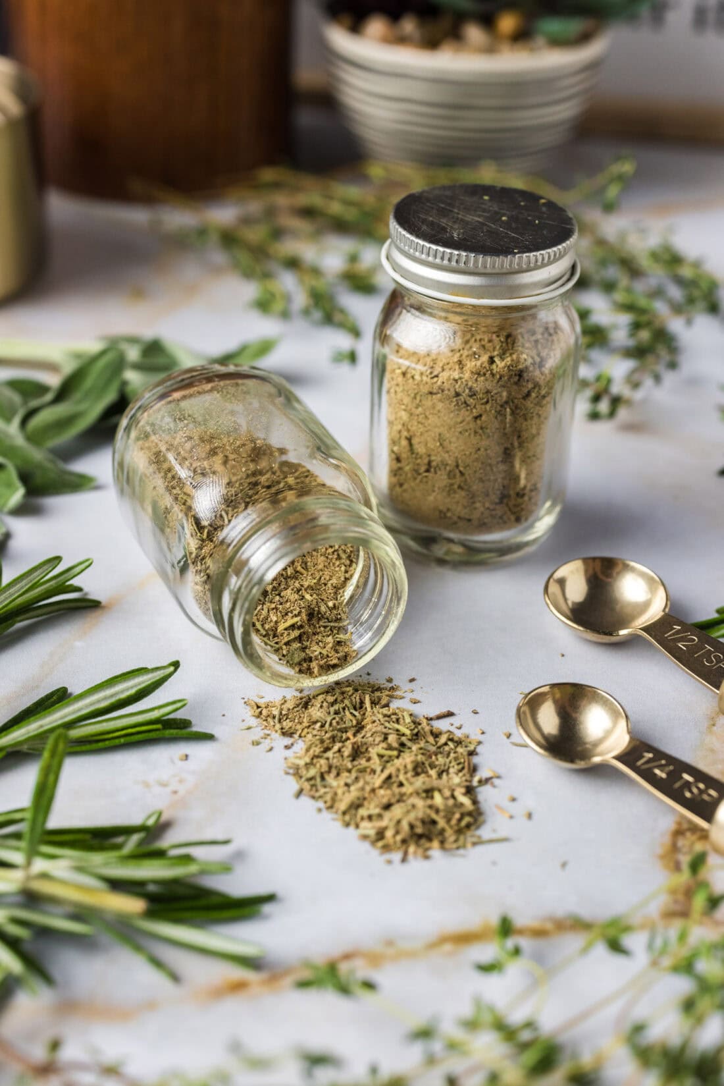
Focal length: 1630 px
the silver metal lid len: 40mm.
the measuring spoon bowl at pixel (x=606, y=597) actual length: 28mm.
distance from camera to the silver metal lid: 346mm.
